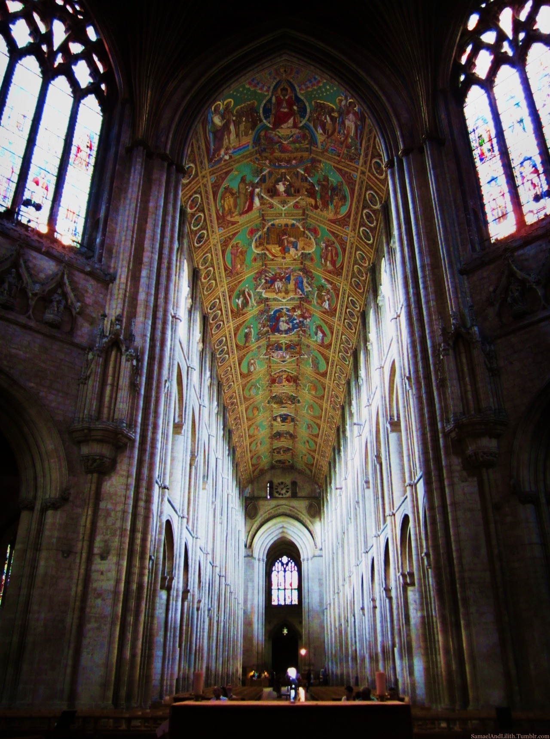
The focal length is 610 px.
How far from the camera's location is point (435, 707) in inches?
469

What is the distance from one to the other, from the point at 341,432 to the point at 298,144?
17.0 m

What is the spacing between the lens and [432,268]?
45.9 ft

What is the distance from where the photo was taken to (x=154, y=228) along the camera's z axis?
14.9m

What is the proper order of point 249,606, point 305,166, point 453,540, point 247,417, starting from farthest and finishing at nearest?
point 249,606 → point 247,417 → point 305,166 → point 453,540

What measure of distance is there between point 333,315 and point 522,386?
1550 centimetres

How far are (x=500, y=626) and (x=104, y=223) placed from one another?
11.9 meters

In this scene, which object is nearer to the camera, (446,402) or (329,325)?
(446,402)

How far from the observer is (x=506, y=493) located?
1162 centimetres

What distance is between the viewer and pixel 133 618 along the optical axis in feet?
37.8

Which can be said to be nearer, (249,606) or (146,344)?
(146,344)

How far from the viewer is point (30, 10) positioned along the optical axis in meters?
14.1

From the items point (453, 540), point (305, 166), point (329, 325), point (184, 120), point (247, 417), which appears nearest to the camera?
point (453, 540)

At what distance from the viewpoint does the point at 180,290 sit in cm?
1902

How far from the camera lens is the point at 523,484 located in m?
11.5

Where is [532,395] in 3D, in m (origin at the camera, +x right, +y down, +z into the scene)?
(5.01, 0.51, 11.87)

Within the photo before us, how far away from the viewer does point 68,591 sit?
36.2 feet

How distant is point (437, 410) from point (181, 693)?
12.7 meters

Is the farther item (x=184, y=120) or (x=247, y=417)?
(x=247, y=417)

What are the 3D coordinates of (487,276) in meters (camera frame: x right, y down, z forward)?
(4.64, -2.03, 13.33)

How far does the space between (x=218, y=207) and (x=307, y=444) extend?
901 inches

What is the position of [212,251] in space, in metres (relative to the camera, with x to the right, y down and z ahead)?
(-2.34, -4.42, 22.84)

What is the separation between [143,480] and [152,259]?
17.2 feet
